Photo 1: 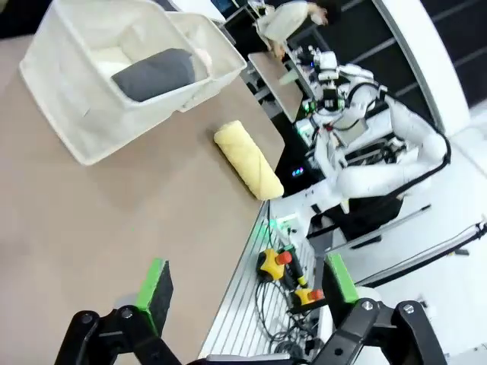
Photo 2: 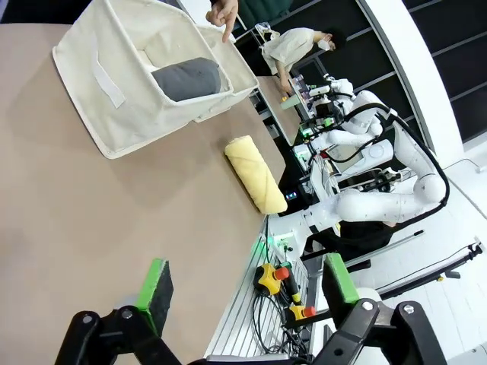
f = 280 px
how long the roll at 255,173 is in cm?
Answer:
22.1
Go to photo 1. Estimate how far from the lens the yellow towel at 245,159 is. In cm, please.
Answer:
67.3
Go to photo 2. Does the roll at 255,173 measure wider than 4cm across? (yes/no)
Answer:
Yes.
